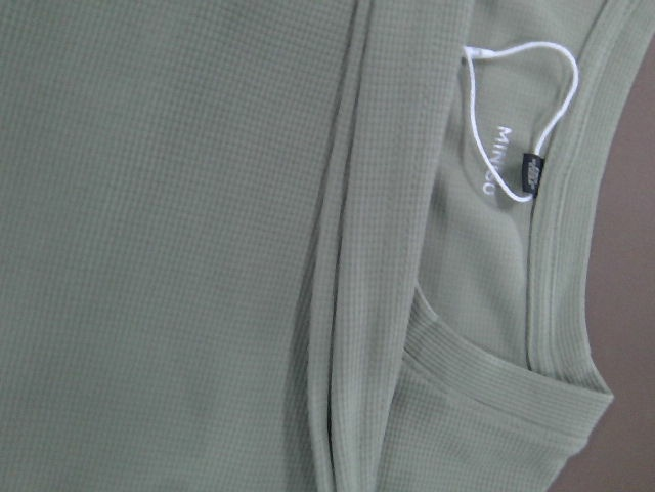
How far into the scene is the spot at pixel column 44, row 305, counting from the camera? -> 0.153 m
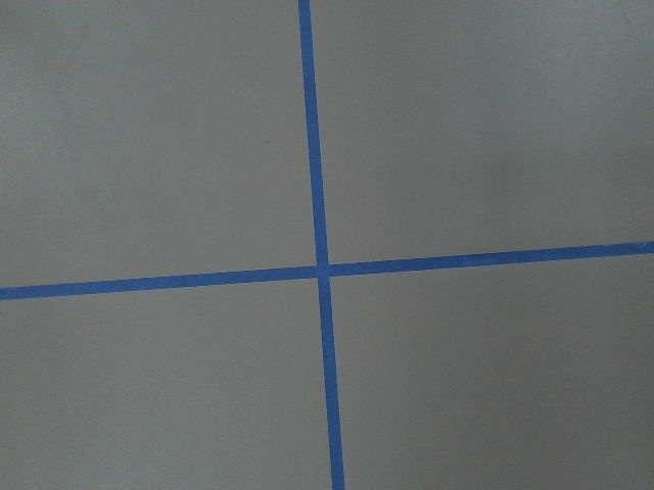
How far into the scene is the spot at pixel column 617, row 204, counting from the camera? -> 0.395 m
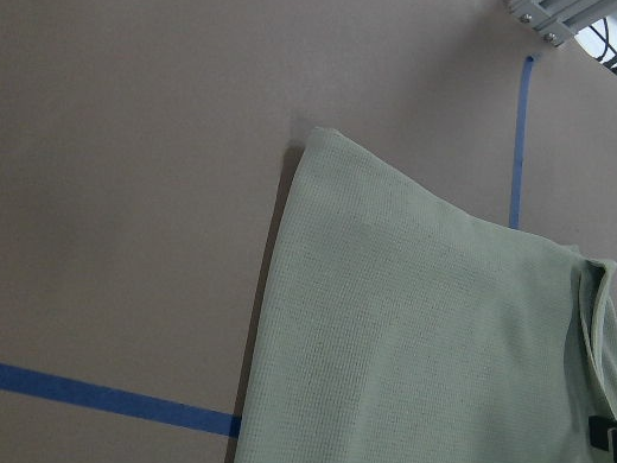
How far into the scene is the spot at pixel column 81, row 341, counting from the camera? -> 0.254 m
